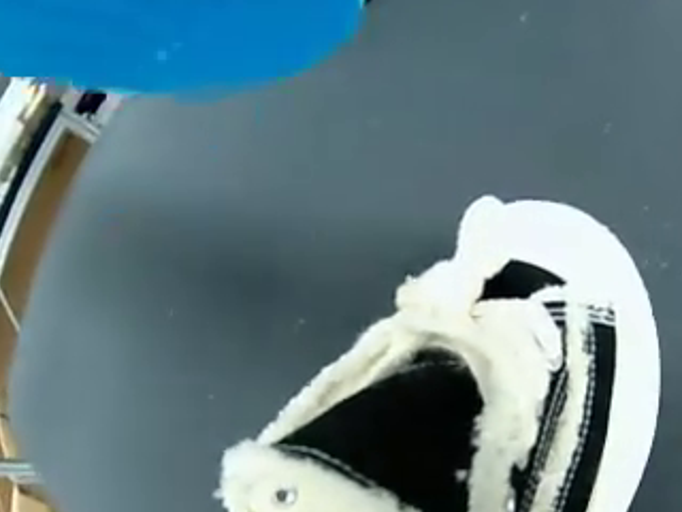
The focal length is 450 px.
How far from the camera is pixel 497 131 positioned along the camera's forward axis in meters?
0.265

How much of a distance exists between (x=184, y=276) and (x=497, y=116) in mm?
252

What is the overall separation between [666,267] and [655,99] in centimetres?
12.4

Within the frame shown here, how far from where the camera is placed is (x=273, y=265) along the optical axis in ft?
0.984

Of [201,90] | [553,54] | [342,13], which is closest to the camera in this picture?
[553,54]

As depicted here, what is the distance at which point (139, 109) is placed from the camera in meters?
0.527

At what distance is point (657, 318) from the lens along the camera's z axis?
17.9 cm

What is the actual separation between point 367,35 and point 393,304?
0.834 feet

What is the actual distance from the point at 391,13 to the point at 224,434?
362 millimetres

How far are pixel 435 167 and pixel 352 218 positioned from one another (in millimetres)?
60

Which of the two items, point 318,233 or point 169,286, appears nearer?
point 318,233

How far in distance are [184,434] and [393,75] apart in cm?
29.7

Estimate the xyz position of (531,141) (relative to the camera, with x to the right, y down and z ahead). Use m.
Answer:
(0.109, -0.075, 0.251)

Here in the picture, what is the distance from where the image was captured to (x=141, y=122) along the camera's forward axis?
19.85 inches

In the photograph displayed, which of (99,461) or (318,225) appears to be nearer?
(318,225)

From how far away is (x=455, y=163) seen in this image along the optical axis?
10.54 inches

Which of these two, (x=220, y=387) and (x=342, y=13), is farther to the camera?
(x=342, y=13)

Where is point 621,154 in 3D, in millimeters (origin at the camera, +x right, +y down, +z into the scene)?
(155, -70, 223)

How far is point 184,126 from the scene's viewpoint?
43.9 cm

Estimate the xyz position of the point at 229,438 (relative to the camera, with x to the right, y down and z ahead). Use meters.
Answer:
(-0.077, 0.110, 0.268)

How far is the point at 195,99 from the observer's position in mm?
454

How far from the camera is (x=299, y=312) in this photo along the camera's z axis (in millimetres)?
275

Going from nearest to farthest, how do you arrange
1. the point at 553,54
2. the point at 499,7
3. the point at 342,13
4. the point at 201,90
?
the point at 553,54 < the point at 499,7 < the point at 342,13 < the point at 201,90
